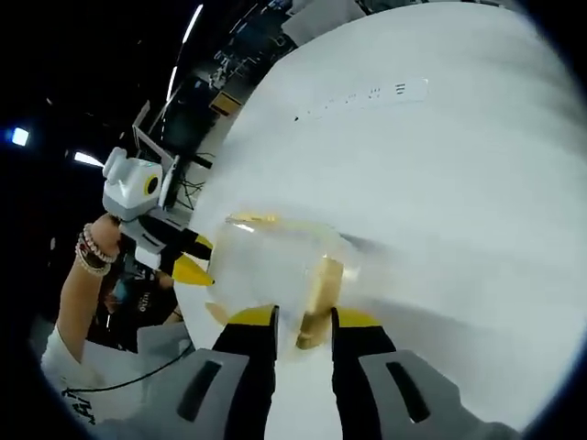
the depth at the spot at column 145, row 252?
16.0 centimetres
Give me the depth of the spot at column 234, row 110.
444.4 centimetres
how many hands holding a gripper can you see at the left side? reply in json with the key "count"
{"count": 1}
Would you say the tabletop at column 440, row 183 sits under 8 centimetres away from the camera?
no
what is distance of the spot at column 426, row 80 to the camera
16.9 centimetres
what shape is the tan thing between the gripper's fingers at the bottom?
a long rectangular block
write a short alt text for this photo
A gripper with yellow-tipped fingers reaches over a white table toward a wooden-looking block and a clear plastic item, with a second hand-held gripper on the left.
